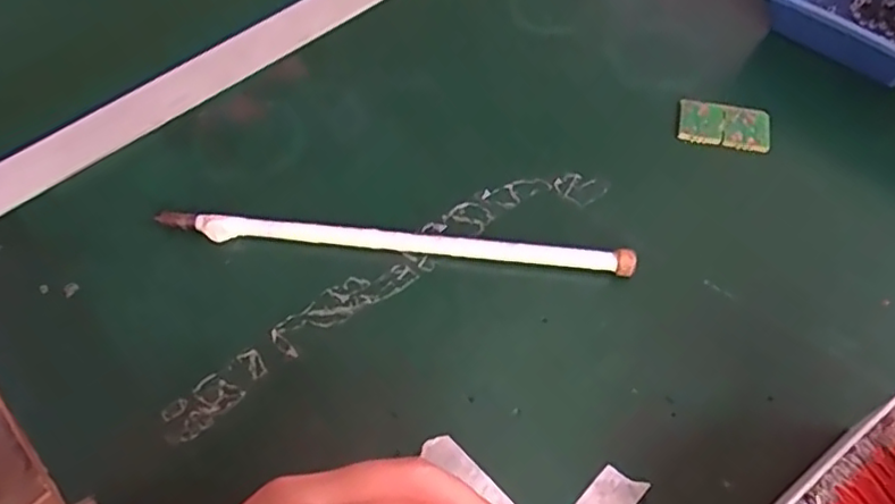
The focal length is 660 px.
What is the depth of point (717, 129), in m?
0.386
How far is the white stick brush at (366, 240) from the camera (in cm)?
33.7
